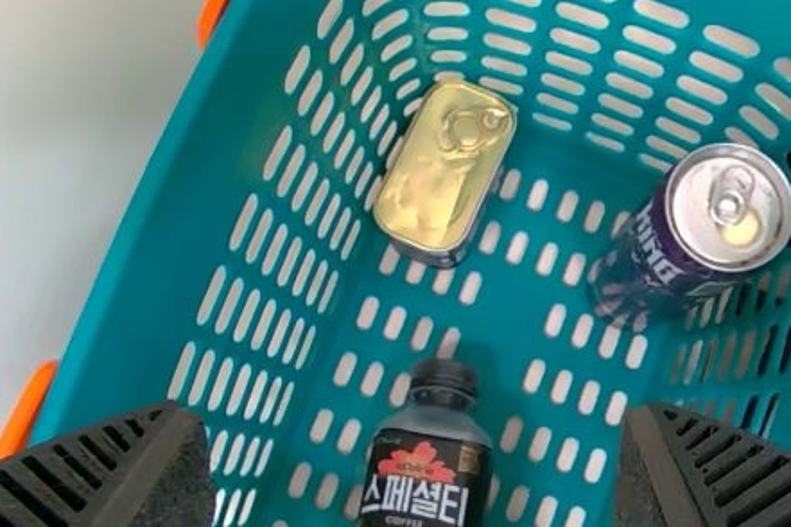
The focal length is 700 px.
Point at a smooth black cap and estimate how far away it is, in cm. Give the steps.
Pixel: (431, 373)
Endpoints: (413, 370), (475, 381)
Size in the image = sqrt((475 - 413)**2 + (381 - 370)**2) = 63 px
Actual size ~ 3.5 cm
Depth = focal length * actual size / size in the image = 700 * 3.5 / 63 = 38.9 cm
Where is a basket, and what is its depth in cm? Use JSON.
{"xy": [255, 302], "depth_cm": 32.7}
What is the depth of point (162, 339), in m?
0.266
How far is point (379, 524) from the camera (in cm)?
34.3
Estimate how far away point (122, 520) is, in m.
0.088
